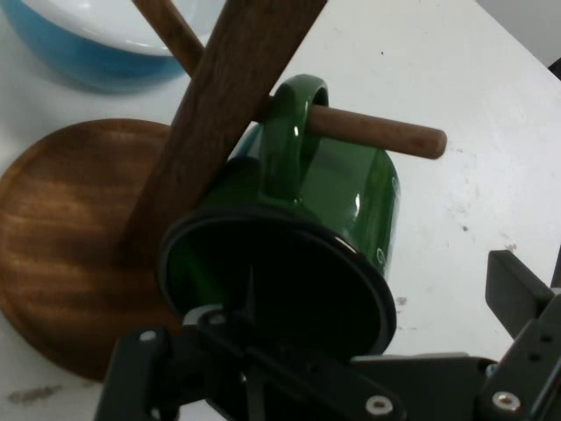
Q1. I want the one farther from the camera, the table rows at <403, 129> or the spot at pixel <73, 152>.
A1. not in this picture

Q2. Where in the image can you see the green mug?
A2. <351, 194>

